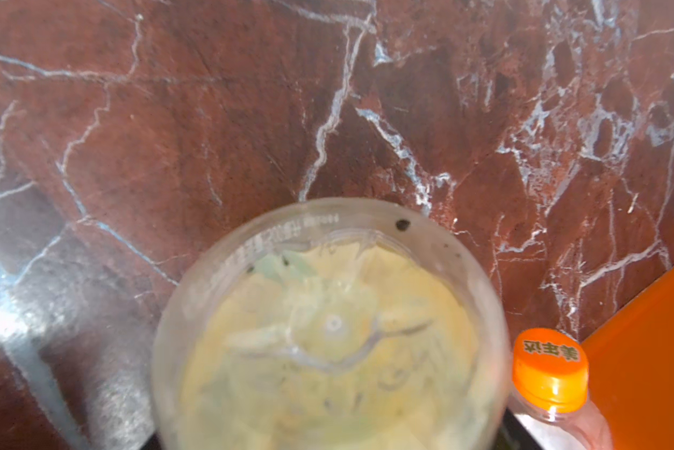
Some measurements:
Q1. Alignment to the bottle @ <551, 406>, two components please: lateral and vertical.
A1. right by 9.4 centimeters; down by 6.3 centimeters

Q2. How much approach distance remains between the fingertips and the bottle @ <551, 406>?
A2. about 3.9 centimeters

